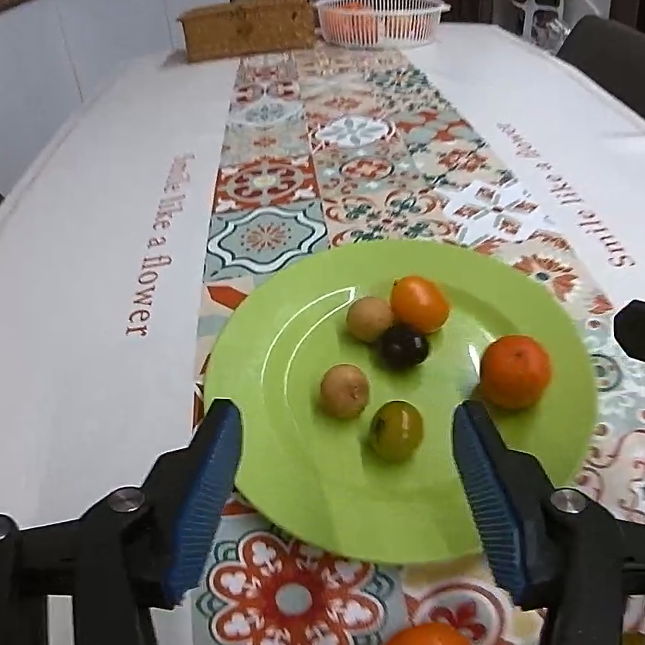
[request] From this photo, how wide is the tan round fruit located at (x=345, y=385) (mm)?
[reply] ~26mm.
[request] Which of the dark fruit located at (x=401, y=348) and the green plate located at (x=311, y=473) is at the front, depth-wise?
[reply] The green plate.
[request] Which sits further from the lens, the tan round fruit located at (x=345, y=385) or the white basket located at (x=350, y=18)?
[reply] The white basket.
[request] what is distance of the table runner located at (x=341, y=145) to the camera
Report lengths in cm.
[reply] ~50.1cm.
